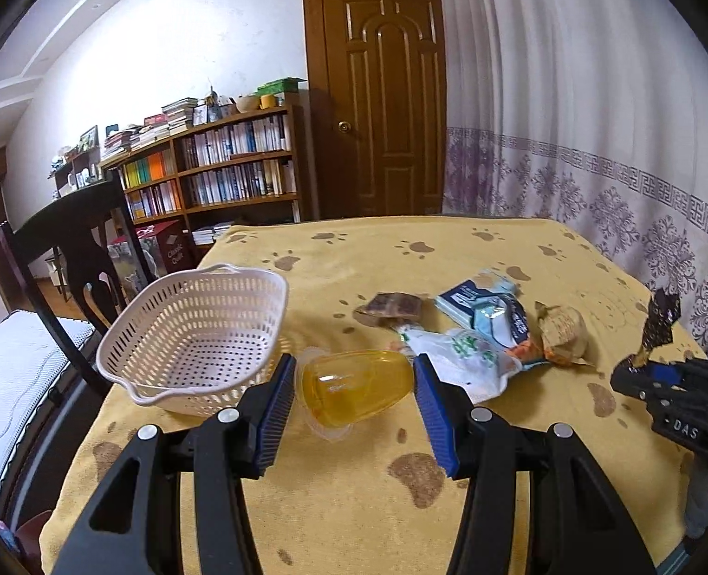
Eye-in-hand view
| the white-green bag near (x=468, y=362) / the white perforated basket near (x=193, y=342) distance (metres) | 0.283 |
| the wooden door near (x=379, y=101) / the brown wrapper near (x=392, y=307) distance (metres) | 1.594 |
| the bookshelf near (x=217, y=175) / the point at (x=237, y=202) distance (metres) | 0.234 |
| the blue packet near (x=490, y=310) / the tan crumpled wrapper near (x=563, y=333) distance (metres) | 0.083 |
